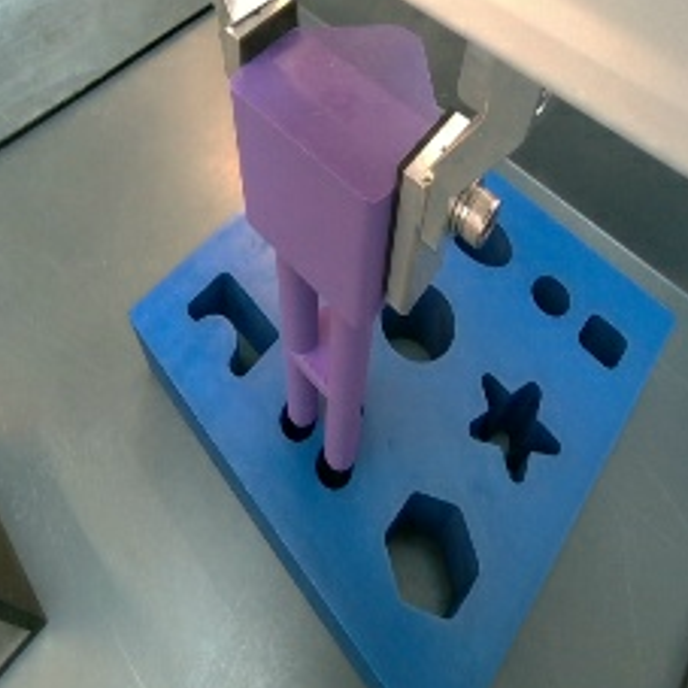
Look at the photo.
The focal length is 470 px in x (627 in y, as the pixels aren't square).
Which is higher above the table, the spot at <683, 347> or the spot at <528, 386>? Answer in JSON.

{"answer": "spot at <528, 386>"}

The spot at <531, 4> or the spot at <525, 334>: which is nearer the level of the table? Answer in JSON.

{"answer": "spot at <525, 334>"}

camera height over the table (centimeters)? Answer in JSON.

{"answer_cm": 27.6}

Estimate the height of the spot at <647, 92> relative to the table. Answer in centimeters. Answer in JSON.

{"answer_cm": 23.6}

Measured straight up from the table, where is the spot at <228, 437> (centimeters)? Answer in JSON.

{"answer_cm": 4.9}

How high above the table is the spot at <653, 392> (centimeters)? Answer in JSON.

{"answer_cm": 0.0}

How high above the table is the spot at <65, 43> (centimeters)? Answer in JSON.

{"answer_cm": 2.6}

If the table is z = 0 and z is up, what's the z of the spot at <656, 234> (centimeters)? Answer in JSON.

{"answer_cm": 1.7}

